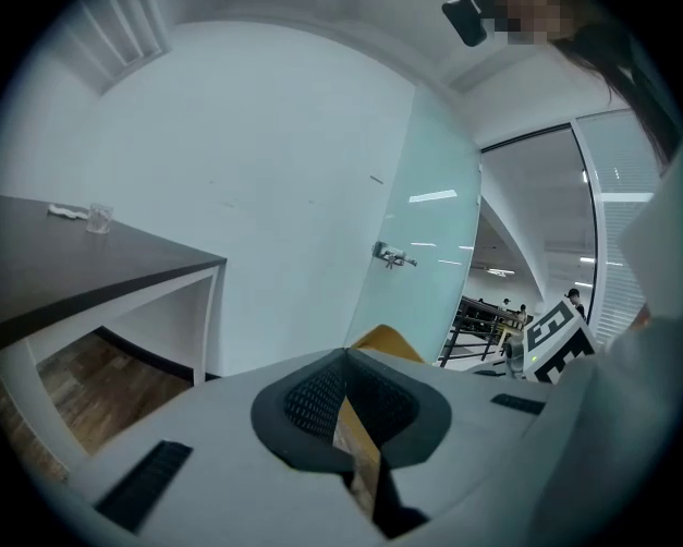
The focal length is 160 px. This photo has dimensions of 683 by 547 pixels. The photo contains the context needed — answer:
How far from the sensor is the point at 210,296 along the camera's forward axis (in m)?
0.650

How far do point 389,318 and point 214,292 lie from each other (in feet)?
3.107

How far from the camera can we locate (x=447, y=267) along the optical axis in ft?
3.446

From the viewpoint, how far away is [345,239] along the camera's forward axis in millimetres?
875

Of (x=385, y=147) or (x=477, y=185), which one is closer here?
(x=385, y=147)

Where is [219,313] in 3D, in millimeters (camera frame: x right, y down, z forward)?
(-614, 203, 713)

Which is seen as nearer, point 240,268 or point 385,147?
point 240,268

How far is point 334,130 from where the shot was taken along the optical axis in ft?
2.481

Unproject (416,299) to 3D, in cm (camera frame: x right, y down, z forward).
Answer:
(47.3, 16.3, 97.7)

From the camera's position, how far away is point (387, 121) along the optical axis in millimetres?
844

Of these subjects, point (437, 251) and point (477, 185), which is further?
point (477, 185)

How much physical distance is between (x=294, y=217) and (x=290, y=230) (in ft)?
0.226

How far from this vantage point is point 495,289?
16.698ft

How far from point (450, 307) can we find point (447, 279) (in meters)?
0.251

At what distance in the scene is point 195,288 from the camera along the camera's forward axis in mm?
623

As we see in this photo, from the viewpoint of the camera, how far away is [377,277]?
0.843 metres

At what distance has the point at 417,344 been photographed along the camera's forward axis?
3.476 feet

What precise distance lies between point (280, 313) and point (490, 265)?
7708 mm

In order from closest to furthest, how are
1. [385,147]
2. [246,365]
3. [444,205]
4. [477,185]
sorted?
[246,365], [385,147], [444,205], [477,185]

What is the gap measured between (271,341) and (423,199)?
120.9 cm

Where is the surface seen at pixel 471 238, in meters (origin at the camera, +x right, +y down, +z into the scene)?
(1.065, -0.288, 1.126)

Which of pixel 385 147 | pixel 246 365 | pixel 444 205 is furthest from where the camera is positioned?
pixel 444 205

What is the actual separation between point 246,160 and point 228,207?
0.829 feet
